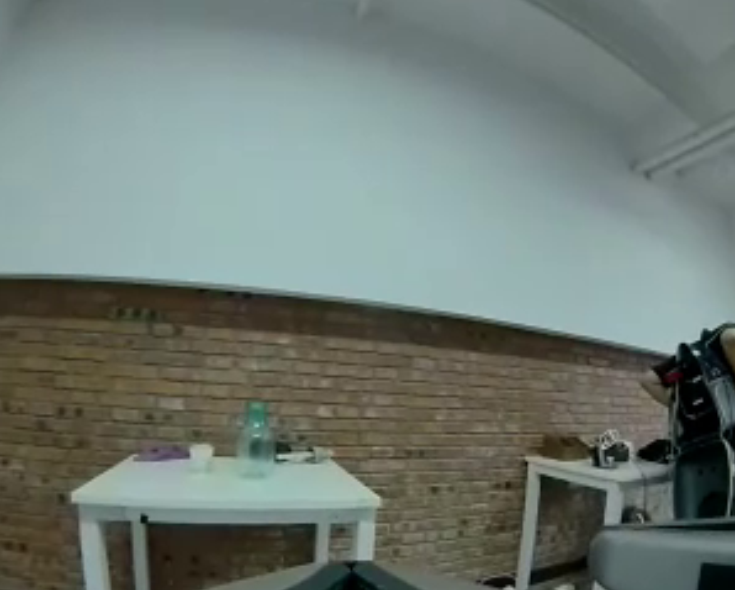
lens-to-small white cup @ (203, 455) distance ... 101 cm
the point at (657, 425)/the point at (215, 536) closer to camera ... the point at (215, 536)
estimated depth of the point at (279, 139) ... 161 cm
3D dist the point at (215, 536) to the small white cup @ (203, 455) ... 53 cm
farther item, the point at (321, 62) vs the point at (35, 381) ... the point at (321, 62)
